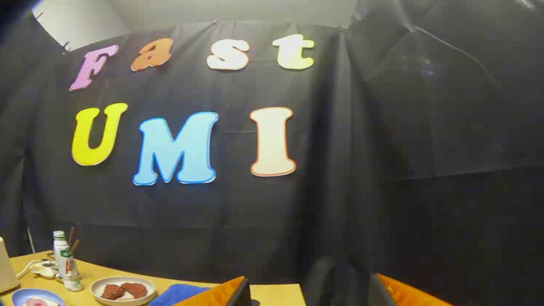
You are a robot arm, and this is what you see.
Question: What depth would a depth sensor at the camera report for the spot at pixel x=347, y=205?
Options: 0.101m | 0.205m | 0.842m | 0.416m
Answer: 0.842m

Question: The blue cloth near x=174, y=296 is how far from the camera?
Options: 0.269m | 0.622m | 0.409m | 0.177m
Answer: 0.409m

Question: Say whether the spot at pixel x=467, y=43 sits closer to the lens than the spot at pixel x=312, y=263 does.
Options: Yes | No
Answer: Yes

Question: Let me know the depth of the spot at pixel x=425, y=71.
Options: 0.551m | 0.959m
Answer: 0.551m

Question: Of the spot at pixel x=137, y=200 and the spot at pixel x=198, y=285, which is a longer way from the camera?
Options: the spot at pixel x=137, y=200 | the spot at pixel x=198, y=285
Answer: the spot at pixel x=137, y=200

